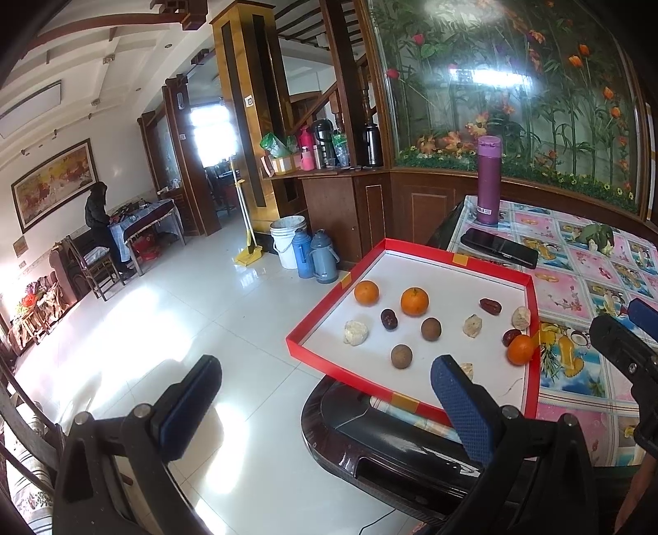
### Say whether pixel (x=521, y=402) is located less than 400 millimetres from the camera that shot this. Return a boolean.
True

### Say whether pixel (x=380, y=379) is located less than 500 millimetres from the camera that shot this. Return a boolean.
True

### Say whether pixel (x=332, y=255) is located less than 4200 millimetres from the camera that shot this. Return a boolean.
True

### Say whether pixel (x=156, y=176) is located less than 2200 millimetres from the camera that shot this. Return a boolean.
False

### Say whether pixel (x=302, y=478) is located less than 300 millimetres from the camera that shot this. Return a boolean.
False

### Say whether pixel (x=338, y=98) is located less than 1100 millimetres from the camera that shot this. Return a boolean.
False

